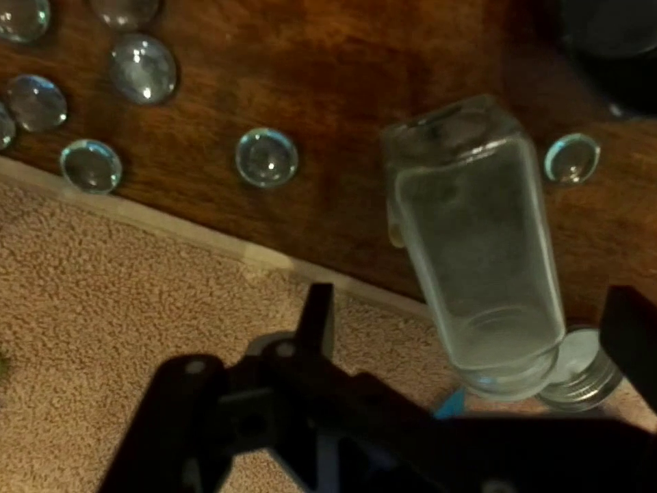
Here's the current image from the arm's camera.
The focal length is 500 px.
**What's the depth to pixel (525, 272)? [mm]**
Approximately 154mm

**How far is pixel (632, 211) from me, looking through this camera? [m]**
Approximately 0.19m

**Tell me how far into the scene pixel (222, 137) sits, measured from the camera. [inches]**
Approximately 7in

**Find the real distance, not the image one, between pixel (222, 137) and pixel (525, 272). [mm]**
Approximately 109mm

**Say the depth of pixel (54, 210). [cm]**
Approximately 18cm

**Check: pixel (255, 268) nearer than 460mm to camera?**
Yes

